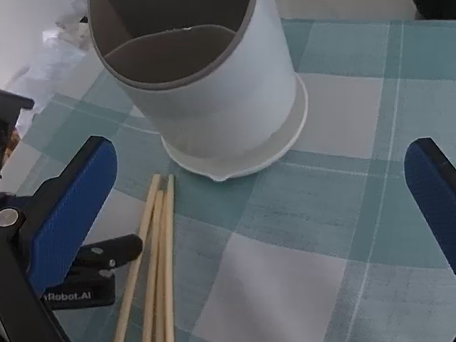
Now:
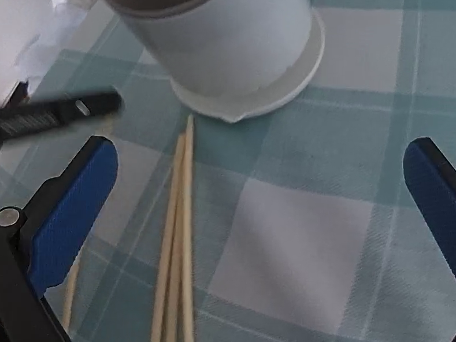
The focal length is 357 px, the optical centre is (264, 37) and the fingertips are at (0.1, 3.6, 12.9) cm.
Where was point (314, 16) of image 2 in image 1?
[298, 82]
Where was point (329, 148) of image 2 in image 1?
[308, 207]
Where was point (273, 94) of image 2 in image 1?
[258, 157]
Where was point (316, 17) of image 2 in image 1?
[300, 82]
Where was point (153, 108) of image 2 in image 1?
[143, 162]
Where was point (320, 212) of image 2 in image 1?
[298, 265]
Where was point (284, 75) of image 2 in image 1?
[269, 140]
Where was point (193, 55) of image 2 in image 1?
[185, 121]
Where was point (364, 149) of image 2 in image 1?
[340, 210]
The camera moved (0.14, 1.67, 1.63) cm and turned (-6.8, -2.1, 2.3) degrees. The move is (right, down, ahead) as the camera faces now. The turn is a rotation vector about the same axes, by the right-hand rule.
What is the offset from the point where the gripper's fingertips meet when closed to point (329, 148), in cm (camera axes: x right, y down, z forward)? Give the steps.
Same point in image 1: (308, 207)
Lens distortion: too large to triangulate
Depth by eye ~ 19.9 cm
Right of the camera ~ 3.8 cm
Down from the camera ~ 6.5 cm
Offset = (right, down, depth) - fingertips = (3.8, 6.5, 19.9) - (0.1, 3.6, 12.9) = (3.7, 2.9, 7.0) cm
If I closed now, would that point be between the fingertips? no
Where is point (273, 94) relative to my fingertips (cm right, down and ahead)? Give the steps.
Same point in image 1: (258, 157)
Lens distortion: too large to triangulate
Depth by eye ~ 21.4 cm
Right of the camera = (x - centre x) * depth / focal length = (273 - 264) * 21.4 / 357 = 0.5 cm
Down from the camera = (y - centre y) * depth / focal length = (94 - 37) * 21.4 / 357 = 3.4 cm
Offset = (right, down, depth) - fingertips = (0.5, 3.4, 21.4) - (0.1, 3.6, 12.9) = (0.4, -0.2, 8.5) cm
If I closed now, would that point be between the fingertips? no
